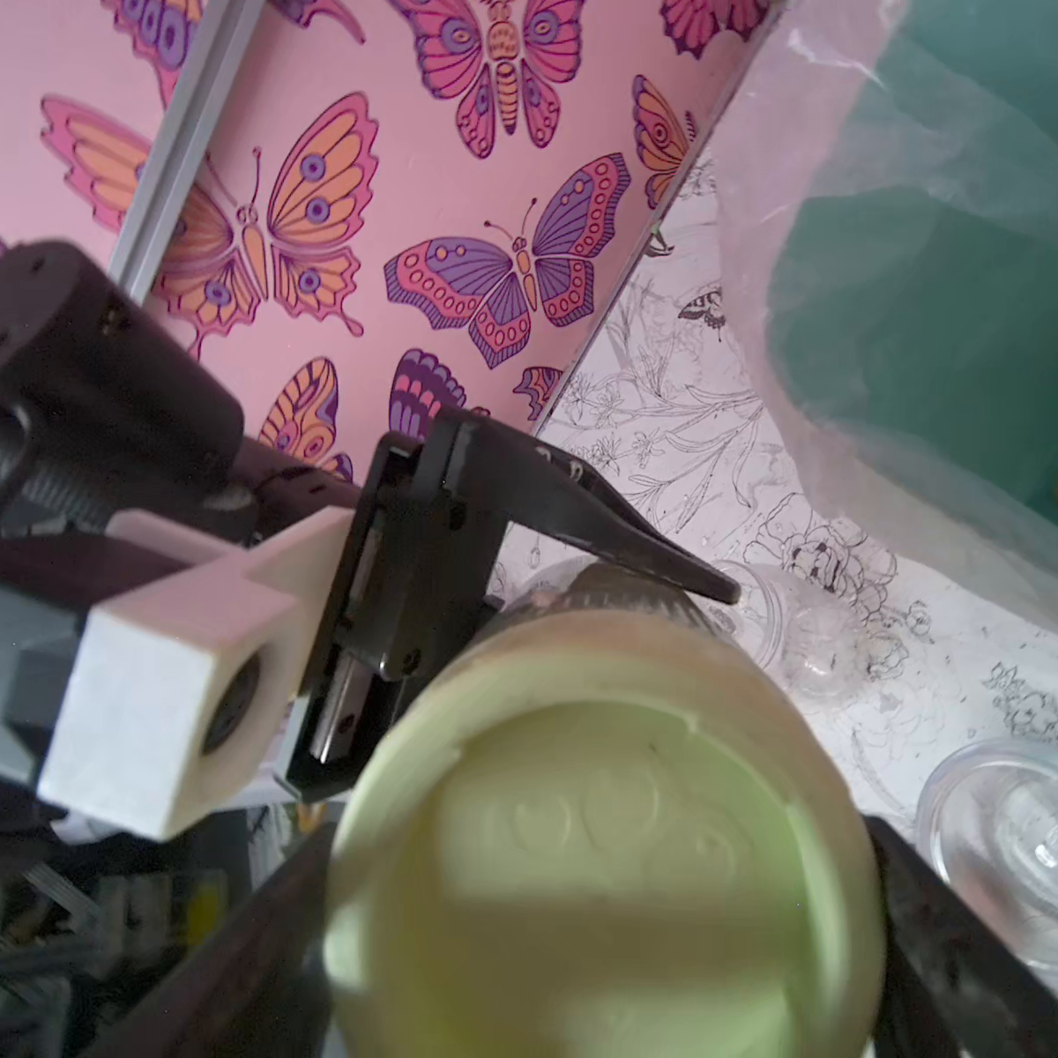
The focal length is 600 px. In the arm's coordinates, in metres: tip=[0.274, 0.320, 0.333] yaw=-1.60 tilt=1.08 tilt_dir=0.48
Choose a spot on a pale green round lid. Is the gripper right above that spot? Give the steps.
Pale green round lid: at (603, 868)
Spot straight below the gripper: (600, 858)
Offset right in the picture ≈ 0.007 m
Offset up in the picture ≈ -0.001 m
Picture right, in the arm's axes = (cos(yaw), sin(yaw)) = (cos(-1.60), sin(-1.60)) = (-0.029, -1.000)
Picture up, in the arm's axes = (-sin(yaw), cos(yaw)) = (1.000, -0.029)
Move = offset right × picture right + offset up × picture up = 0.007 × (-0.029, -1.000) + (-0.001) × (1.000, -0.029) = (-0.001, -0.007) m
Target = tip + move = (0.274, 0.320) + (-0.001, -0.007) = (0.273, 0.313) m
Length of the move = √((-0.001)² + (-0.007)²) = 0.007 m
Lined up (within 0.02 m)? 0.007 < 0.02, so yes
